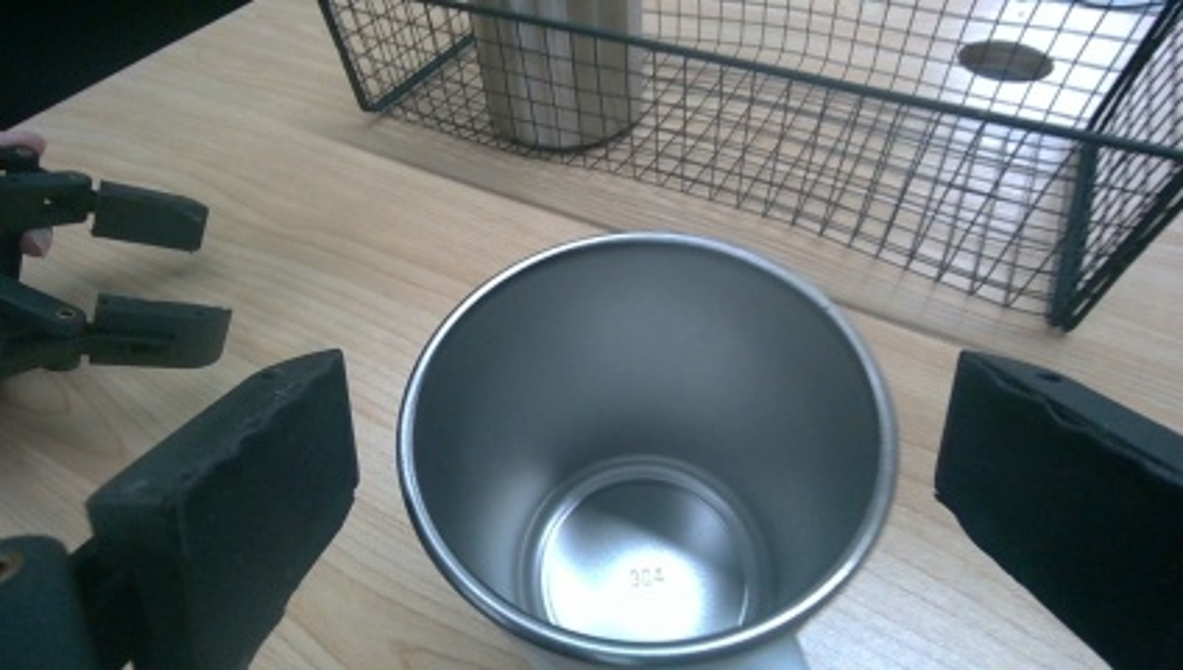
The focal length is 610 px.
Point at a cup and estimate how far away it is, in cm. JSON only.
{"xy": [645, 422], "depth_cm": 16.1}
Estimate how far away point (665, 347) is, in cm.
14.7
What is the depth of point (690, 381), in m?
0.150
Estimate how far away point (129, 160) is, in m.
0.365
